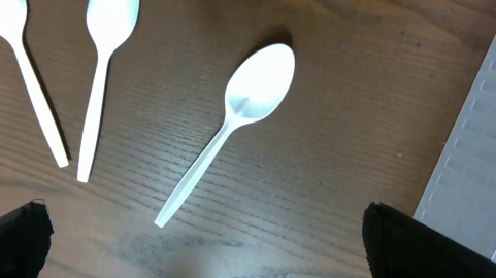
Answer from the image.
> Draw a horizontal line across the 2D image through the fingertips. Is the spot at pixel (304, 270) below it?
yes
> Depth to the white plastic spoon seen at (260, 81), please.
about 22.8 cm
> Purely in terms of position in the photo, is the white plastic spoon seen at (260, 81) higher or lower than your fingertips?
higher
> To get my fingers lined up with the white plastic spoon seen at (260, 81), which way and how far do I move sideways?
right: 3.9 cm
